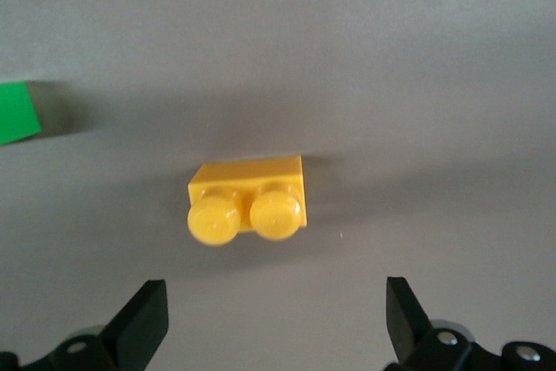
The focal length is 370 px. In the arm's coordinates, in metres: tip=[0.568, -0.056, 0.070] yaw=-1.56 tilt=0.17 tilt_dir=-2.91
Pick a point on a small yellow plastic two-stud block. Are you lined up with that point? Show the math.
Small yellow plastic two-stud block: at (243, 196)
Where the gripper would land: (281, 210)
Offset right in the picture: about -0.020 m
Offset up in the picture: about 0.024 m
Picture right, in the arm's axes = (cos(yaw), sin(yaw)) = (cos(-1.56), sin(-1.56)) = (0.011, -1.000)
Picture up, in the arm's axes = (-sin(yaw), cos(yaw)) = (1.000, 0.011)
Move = offset right * picture right + offset up * picture up = -0.020 * (0.011, -1.000) + 0.024 * (1.000, 0.011) = (0.024, 0.020) m
Target = tip + move = (0.568, -0.056) + (0.024, 0.020) = (0.592, -0.036) m
Length of the move = sqrt(0.024^2 + 0.020^2) = 0.031 m
Lined up (within 0.02 m)? 0.031 >= 0.02, so no
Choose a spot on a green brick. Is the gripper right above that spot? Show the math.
Green brick: at (15, 120)
Where the gripper would land: (281, 210)
Offset right in the picture: about -0.145 m
Offset up in the picture: about 0.067 m
Picture right, in the arm's axes = (cos(yaw), sin(yaw)) = (cos(-1.56), sin(-1.56)) = (0.011, -1.000)
Picture up, in the arm's axes = (-sin(yaw), cos(yaw)) = (1.000, 0.011)
Move = offset right * picture right + offset up * picture up = -0.145 * (0.011, -1.000) + 0.067 * (1.000, 0.011) = (0.065, 0.146) m
Target = tip + move = (0.568, -0.056) + (0.065, 0.146) = (0.633, 0.090) m
Length of the move = sqrt(0.065^2 + 0.146^2) = 0.160 m
Lined up (within 0.02 m)? 0.160 >= 0.02, so no
